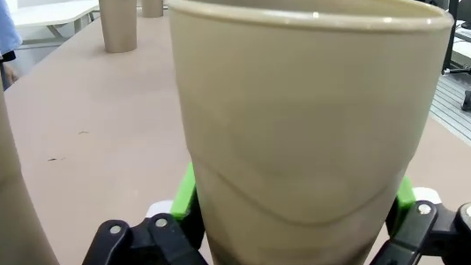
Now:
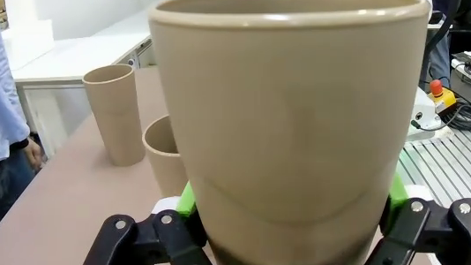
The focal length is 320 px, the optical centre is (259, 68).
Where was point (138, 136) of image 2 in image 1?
[133, 26]
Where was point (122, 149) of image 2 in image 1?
[119, 35]
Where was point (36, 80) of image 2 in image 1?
hidden
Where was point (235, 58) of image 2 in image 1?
moved
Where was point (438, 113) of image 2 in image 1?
hidden
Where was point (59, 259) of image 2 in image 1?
[73, 98]
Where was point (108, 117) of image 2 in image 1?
[113, 2]
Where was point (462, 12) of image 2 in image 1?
out of view
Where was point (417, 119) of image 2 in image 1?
hidden
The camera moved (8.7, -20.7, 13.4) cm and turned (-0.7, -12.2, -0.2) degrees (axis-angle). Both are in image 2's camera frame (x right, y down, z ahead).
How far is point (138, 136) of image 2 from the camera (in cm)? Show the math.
Match in image 1: (133, 26)
Lens distortion: too large to triangulate
Depth by eye: about 50.6 cm
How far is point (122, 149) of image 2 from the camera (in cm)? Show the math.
Match in image 1: (119, 35)
Lens distortion: too large to triangulate
Depth by eye: about 48.7 cm
